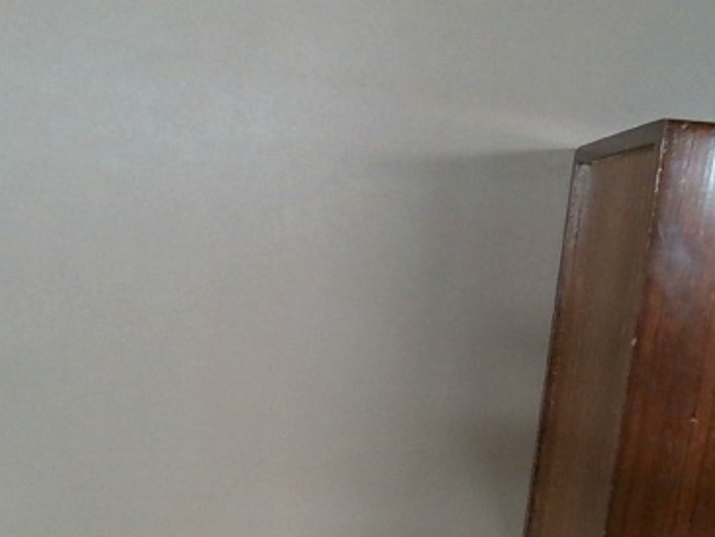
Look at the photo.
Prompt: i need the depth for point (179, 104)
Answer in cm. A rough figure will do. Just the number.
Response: 61

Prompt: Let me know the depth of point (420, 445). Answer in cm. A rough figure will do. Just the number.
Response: 61

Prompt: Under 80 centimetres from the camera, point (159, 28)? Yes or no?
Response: yes

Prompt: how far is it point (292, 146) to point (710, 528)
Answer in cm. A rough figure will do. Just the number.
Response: 39

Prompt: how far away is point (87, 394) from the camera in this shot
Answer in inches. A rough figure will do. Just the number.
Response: 25

